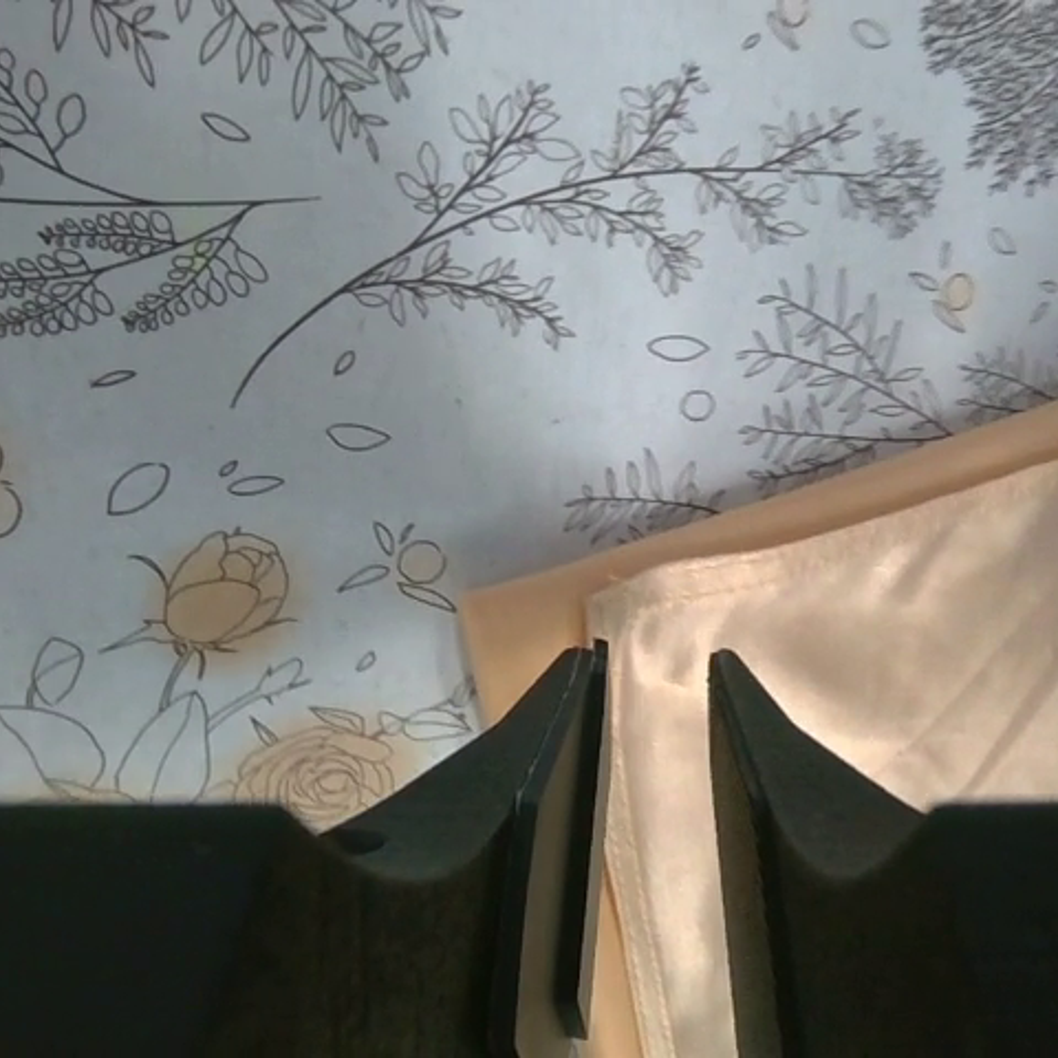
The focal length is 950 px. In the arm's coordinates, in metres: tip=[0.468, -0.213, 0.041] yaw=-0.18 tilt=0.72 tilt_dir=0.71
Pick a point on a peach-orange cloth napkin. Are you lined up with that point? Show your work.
Peach-orange cloth napkin: pixel (995, 607)
Where the gripper would land, going straight down: (589, 606)
Error right in the image ≈ 0.102 m
Error up in the image ≈ -0.020 m
Image right, in the arm's axes = (cos(yaw), sin(yaw)) = (cos(-0.18), sin(-0.18)) = (0.984, -0.179)
Image up, in the arm's axes = (-sin(yaw), cos(yaw)) = (0.179, 0.984)
Move = error right × image right + error up × image up = 0.102 × (0.984, -0.179) + (-0.020) × (0.179, 0.984) = (0.097, -0.038) m
New position = tip + move = (0.468, -0.213) + (0.097, -0.038) = (0.565, -0.251) m
Distance to move = √(0.097² + (-0.038)²) = 0.104 m
Lined up (within 0.02 m)? 0.104 ≥ 0.02, so no
